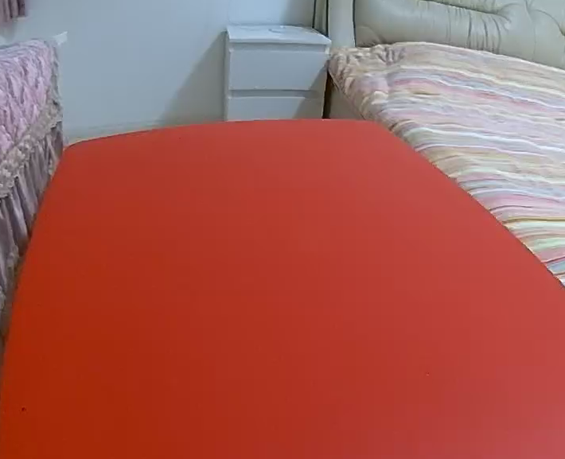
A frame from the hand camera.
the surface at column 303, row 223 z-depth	51.7cm
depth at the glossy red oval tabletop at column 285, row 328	37.7cm
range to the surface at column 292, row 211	53.7cm
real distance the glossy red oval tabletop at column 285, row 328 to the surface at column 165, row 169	33.3cm
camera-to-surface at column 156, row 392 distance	31.6cm
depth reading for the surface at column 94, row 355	34.3cm
